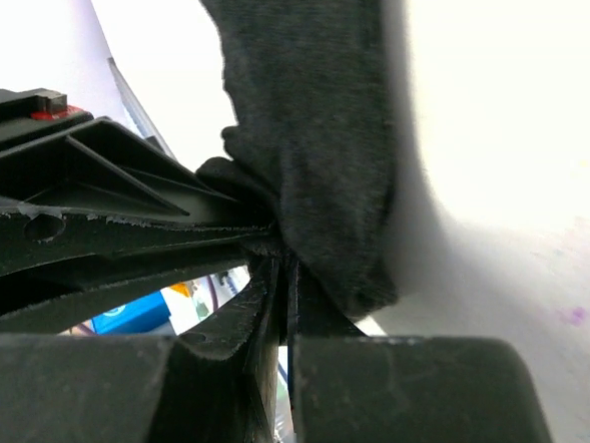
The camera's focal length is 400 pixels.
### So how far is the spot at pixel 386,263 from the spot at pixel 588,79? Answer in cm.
7.2 cm

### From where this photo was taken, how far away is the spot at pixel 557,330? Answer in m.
0.068 m

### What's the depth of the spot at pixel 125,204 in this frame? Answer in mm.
136 mm

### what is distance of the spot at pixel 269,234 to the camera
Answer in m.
0.149 m

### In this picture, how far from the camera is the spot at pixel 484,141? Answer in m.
0.065 m

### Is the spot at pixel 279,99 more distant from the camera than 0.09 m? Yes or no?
yes

